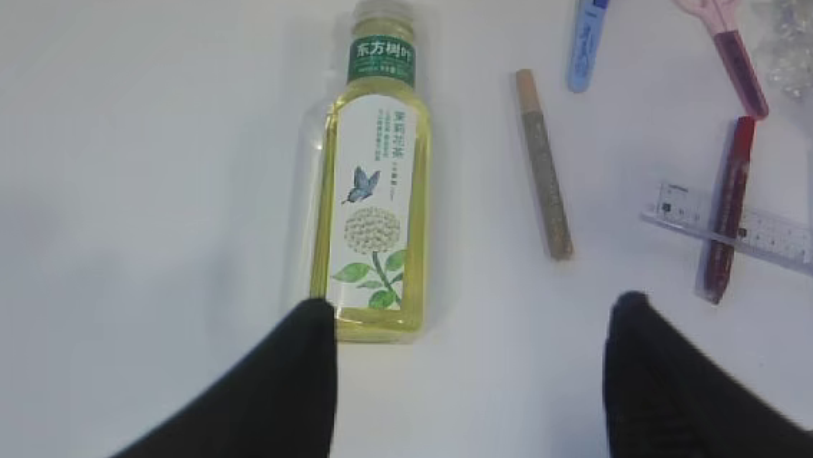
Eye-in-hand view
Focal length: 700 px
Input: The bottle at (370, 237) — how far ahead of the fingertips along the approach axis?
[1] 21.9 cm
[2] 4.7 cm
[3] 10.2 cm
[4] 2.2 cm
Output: [1]
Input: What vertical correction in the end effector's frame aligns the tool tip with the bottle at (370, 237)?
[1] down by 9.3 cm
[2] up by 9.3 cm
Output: [1]
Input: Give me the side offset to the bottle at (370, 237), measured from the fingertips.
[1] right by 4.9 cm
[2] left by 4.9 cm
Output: [2]
